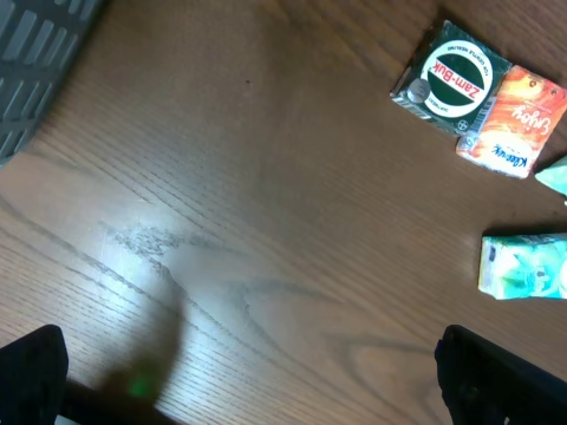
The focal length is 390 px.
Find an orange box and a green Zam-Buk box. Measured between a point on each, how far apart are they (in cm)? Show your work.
Orange box: at (530, 100), depth ≈ 28.7 cm
Green Zam-Buk box: at (451, 78), depth ≈ 28.8 cm
Gap across the image ≈ 6.2 cm
Depth gap = 28.8 - 28.7 = 0.1 cm
Total distance = sqrt(gap across the image^2 + depth gap^2) = sqrt(6.2^2 + 0.1^2) = 6.2 cm
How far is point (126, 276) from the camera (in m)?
0.340
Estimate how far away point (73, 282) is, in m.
0.339
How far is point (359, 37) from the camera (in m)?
0.302
